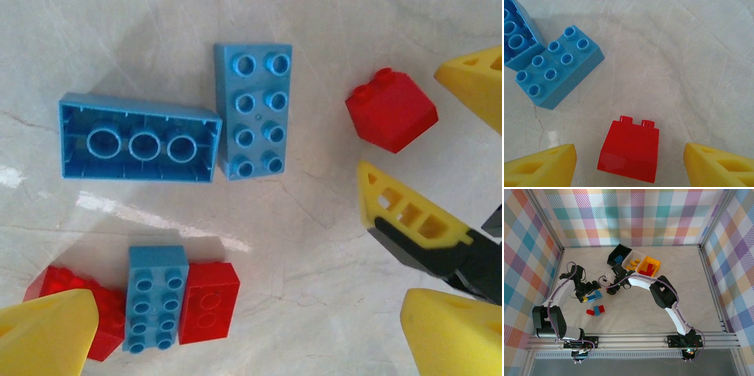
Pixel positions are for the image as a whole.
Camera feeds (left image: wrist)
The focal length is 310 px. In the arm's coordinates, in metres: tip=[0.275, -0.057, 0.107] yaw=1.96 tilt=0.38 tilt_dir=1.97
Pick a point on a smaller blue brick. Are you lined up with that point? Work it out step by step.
Smaller blue brick: pixel (156, 309)
Where the gripper would land: (185, 185)
Offset right in the image ~ -0.027 m
Offset up in the image ~ -0.066 m
Image right, in the arm's axes = (cos(yaw), sin(yaw)) = (cos(1.96), sin(1.96)) = (-0.379, 0.925)
Image up, in the arm's axes = (-sin(yaw), cos(yaw)) = (-0.925, -0.379)
Move = offset right * image right + offset up * image up = -0.027 * (-0.379, 0.925) + (-0.066) * (-0.925, -0.379) = (0.071, 0.000) m
New position = tip + move = (0.275, -0.057) + (0.071, 0.000) = (0.346, -0.057) m
Distance to move = sqrt(0.071**2 + 0.000**2) = 0.071 m
Lined up (within 0.02 m)? 0.071 >= 0.02, so no
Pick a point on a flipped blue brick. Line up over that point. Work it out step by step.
Flipped blue brick: pixel (137, 148)
Where the gripper would land: (185, 185)
Offset right in the image ~ -0.022 m
Offset up in the image ~ 0.031 m
Image right, in the arm's axes = (cos(yaw), sin(yaw)) = (cos(1.96), sin(1.96)) = (-0.379, 0.925)
Image up, in the arm's axes = (-sin(yaw), cos(yaw)) = (-0.925, -0.379)
Move = offset right * image right + offset up * image up = -0.022 * (-0.379, 0.925) + 0.031 * (-0.925, -0.379) = (-0.020, -0.032) m
New position = tip + move = (0.275, -0.057) + (-0.020, -0.032) = (0.255, -0.089) m
Distance to move = sqrt((-0.020)**2 + (-0.032)**2) = 0.038 m
Lined up before moving (within 0.02 m)? 0.038 >= 0.02, so no
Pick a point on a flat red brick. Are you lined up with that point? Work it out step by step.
Flat red brick: pixel (208, 302)
Where the gripper would land: (185, 185)
Offset right in the image ~ 0.003 m
Offset up in the image ~ -0.069 m
Image right, in the arm's axes = (cos(yaw), sin(yaw)) = (cos(1.96), sin(1.96)) = (-0.379, 0.925)
Image up, in the arm's axes = (-sin(yaw), cos(yaw)) = (-0.925, -0.379)
Move = offset right * image right + offset up * image up = 0.003 * (-0.379, 0.925) + (-0.069) * (-0.925, -0.379) = (0.063, 0.029) m
New position = tip + move = (0.275, -0.057) + (0.063, 0.029) = (0.338, -0.028) m
Distance to move = sqrt(0.063**2 + 0.029**2) = 0.069 m
Lined up (within 0.02 m)? 0.069 >= 0.02, so no
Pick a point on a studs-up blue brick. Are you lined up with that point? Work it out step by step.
Studs-up blue brick: pixel (254, 111)
Where the gripper would land: (185, 185)
Offset right in the image ~ 0.032 m
Offset up in the image ~ 0.043 m
Image right, in the arm's axes = (cos(yaw), sin(yaw)) = (cos(1.96), sin(1.96)) = (-0.379, 0.925)
Image up, in the arm's axes = (-sin(yaw), cos(yaw)) = (-0.925, -0.379)
Move = offset right * image right + offset up * image up = 0.032 * (-0.379, 0.925) + 0.043 * (-0.925, -0.379) = (-0.052, 0.013) m
New position = tip + move = (0.275, -0.057) + (-0.052, 0.013) = (0.223, -0.044) m
Distance to move = sqrt((-0.052)**2 + 0.013**2) = 0.054 m
Lined up (within 0.02 m)? 0.054 >= 0.02, so no
